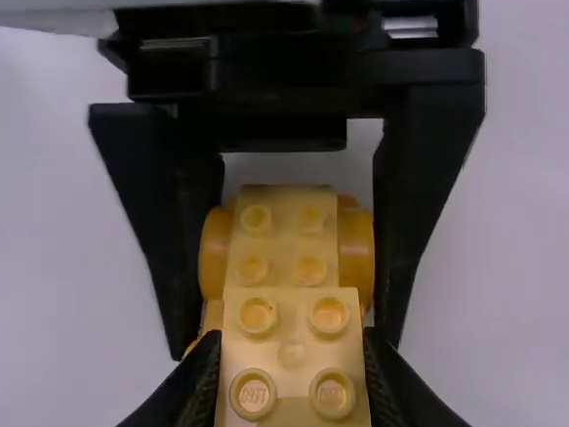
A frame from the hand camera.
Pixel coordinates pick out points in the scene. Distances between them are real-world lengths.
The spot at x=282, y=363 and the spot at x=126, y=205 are sixty millimetres apart.
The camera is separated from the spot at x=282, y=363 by eighty-eight millimetres.
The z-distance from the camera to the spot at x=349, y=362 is eighty-eight millimetres.
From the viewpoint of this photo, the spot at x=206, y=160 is one hundred thirty-four millimetres away.
